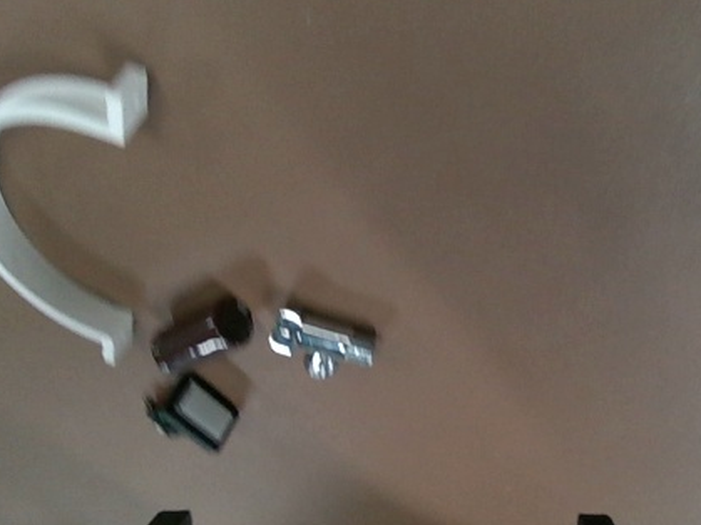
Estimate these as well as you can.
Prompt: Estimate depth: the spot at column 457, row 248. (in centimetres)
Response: 32.7

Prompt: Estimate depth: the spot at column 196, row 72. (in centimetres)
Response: 30.3

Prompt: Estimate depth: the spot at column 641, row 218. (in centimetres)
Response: 28.7

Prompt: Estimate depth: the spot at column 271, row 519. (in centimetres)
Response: 56.8

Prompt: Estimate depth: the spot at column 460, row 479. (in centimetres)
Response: 45.7

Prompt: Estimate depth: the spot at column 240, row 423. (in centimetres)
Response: 48.1

